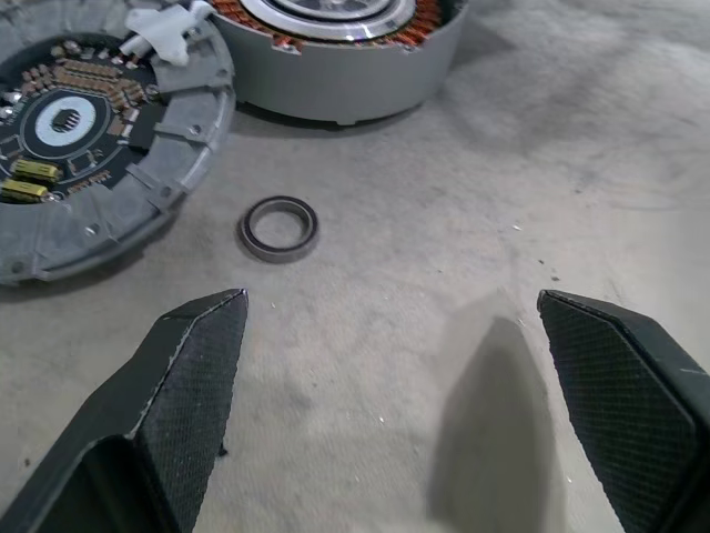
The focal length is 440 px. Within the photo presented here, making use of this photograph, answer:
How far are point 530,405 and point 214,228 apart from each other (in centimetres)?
9.0

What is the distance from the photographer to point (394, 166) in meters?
0.136

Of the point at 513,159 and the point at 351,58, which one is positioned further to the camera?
the point at 513,159

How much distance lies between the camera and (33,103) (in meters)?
0.117

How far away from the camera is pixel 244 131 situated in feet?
0.447

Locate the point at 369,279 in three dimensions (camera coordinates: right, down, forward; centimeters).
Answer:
(0.4, 0.2, 11.4)

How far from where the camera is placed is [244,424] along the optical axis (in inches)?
3.64

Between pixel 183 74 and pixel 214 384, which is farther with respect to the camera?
pixel 183 74

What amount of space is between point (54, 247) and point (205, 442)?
0.181ft

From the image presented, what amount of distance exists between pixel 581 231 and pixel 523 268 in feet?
0.089

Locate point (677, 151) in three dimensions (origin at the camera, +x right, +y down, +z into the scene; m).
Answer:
(0.120, -0.045, 0.163)

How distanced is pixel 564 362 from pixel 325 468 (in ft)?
0.175

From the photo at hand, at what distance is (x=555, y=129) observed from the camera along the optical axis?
15.8cm

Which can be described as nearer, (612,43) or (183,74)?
(183,74)

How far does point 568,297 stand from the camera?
0.094 meters

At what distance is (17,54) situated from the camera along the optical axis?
0.119 m

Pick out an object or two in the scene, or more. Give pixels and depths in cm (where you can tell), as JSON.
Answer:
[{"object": "tiny thin ring", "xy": [277, 227]}, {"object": "housing", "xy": [343, 54], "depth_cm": 11.8}]

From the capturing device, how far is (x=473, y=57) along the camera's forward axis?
0.175 meters
